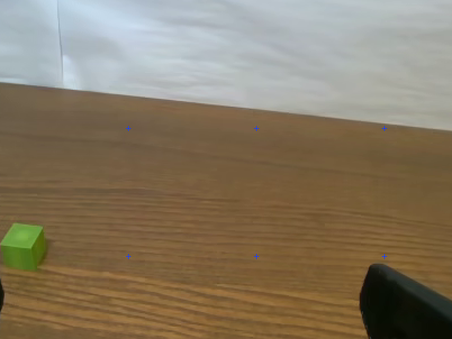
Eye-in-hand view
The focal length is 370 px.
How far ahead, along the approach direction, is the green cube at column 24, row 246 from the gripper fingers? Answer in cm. 13.4 cm.
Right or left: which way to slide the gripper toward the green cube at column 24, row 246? Left.
